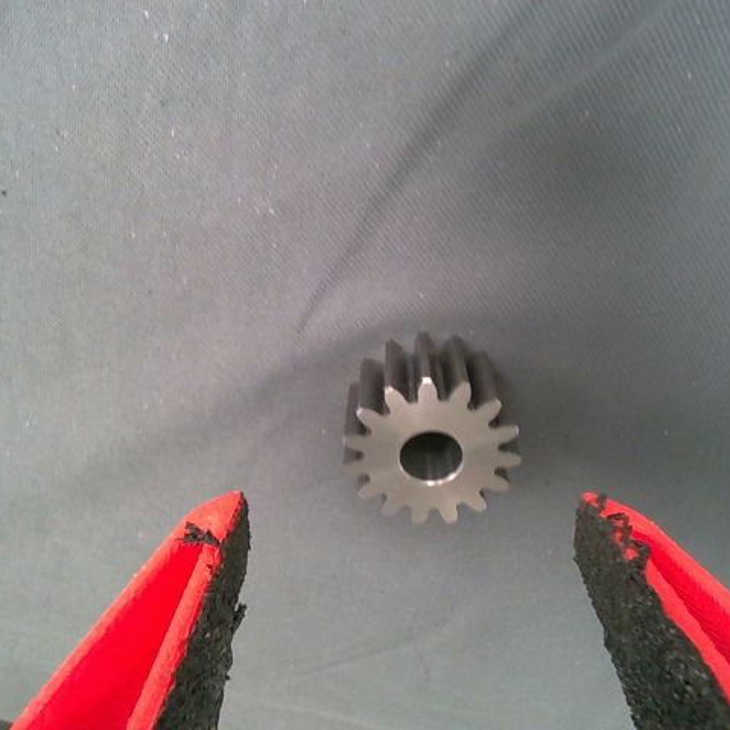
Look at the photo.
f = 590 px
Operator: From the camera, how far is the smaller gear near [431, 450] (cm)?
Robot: About 15 centimeters.
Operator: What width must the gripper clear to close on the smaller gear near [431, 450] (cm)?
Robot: About 4 centimeters.
